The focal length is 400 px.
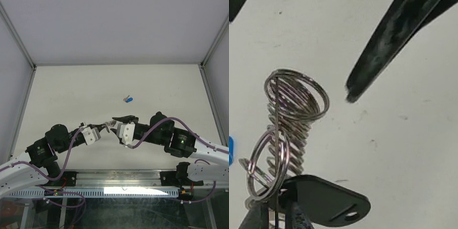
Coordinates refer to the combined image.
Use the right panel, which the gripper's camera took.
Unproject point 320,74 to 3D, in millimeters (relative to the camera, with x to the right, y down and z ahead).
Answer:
(-32, -53, 542)

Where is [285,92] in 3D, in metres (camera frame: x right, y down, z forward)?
(-0.021, -0.008, 0.147)

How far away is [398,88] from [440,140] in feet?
0.290

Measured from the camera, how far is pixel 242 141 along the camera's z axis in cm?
52.1

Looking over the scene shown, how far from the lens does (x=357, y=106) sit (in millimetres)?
488

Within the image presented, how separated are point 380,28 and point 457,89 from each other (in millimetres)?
370

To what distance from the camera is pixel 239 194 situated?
0.474 metres

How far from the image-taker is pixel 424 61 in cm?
49.0

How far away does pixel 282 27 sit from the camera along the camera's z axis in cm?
63.1

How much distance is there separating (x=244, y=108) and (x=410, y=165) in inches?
10.06

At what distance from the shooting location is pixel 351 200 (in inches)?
6.17

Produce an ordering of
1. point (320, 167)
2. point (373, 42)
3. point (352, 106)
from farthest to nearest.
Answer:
1. point (352, 106)
2. point (320, 167)
3. point (373, 42)

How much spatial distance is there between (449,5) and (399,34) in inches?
1.18

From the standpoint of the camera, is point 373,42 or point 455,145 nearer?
point 373,42

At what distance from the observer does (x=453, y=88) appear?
1.496 ft

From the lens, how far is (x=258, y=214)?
4.71 inches

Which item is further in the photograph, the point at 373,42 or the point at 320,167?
the point at 320,167
